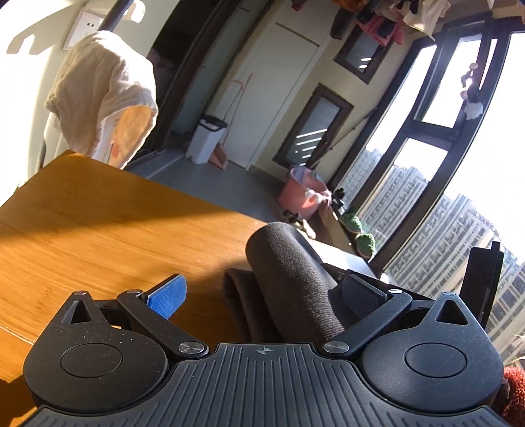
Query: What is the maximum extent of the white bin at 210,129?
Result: Lengthwise, the white bin at 210,129 comes in at around 0.42 metres.
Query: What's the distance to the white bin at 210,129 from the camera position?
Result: The white bin at 210,129 is at a depth of 1.83 metres.
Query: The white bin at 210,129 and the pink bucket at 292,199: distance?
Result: The actual distance between the white bin at 210,129 and the pink bucket at 292,199 is close to 0.89 metres.
